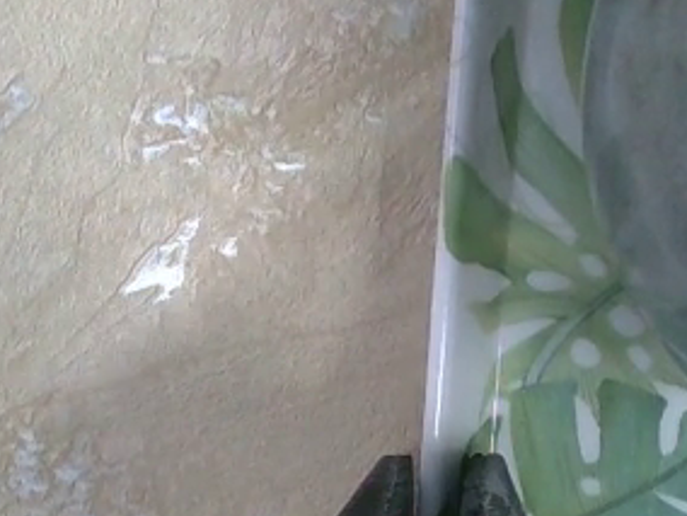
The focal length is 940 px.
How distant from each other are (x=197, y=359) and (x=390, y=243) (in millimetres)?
36

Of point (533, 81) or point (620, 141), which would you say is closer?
point (620, 141)

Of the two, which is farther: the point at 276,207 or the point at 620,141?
the point at 276,207

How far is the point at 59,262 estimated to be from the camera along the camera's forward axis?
0.507ft

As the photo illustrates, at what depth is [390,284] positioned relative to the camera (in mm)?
150

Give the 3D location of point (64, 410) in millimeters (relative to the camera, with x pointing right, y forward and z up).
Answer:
(-43, 155, -24)

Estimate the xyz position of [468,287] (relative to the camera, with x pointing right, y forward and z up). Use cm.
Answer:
(1.9, 14.2, -0.4)

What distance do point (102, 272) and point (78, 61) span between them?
3.2cm

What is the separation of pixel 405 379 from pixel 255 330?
0.025m

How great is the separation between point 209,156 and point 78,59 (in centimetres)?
2.4

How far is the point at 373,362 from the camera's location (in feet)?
0.496

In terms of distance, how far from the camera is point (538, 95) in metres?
0.144

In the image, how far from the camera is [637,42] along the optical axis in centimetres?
9.2

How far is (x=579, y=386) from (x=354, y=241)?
42 millimetres

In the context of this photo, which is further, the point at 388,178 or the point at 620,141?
the point at 388,178

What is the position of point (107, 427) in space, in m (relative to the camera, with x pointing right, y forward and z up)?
(-0.037, 0.155, -0.027)

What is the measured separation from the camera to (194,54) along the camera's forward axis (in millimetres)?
152

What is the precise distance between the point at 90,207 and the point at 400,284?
49mm

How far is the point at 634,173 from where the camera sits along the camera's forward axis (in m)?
0.094

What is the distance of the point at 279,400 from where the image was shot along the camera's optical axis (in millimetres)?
153

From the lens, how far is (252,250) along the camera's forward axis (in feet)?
0.499
